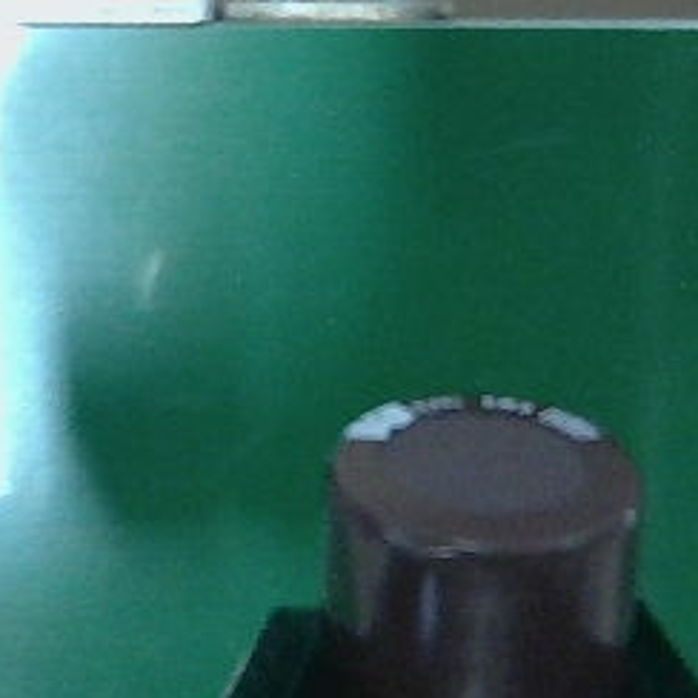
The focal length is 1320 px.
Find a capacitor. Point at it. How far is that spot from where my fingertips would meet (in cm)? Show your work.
Where the fingertips would meet: at (447, 680), depth ~ 16.0 cm
Capacitor: at (482, 564), depth ~ 11.5 cm
Forward = object depth - fingertip depth = 11.5 - 16.0 = -4.5 cm
Right of the fingertips ~ 0.0 cm
Down from the fingertips ~ -2.7 cm
Distance = sqrt(forward**2 + right**2 + down**2) = sqrt((-4.5)**2 + 0.0**2 + (-2.7)**2) = 5.2 cm
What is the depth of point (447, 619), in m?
0.12
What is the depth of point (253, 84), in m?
0.19
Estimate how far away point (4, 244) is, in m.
0.18
